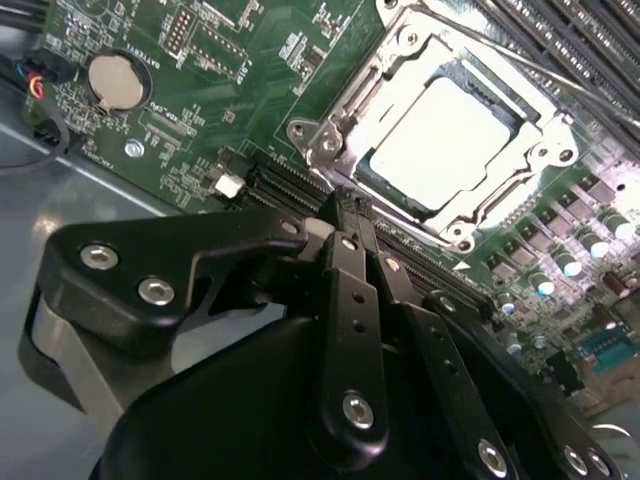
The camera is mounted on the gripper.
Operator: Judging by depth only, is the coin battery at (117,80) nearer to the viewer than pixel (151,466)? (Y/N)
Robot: N
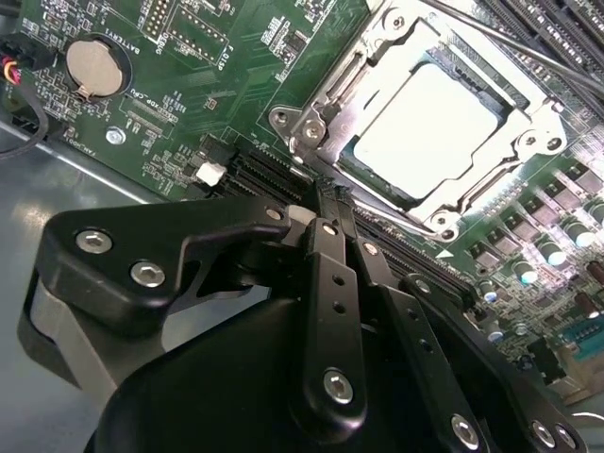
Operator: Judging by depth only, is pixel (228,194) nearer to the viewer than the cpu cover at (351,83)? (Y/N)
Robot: N
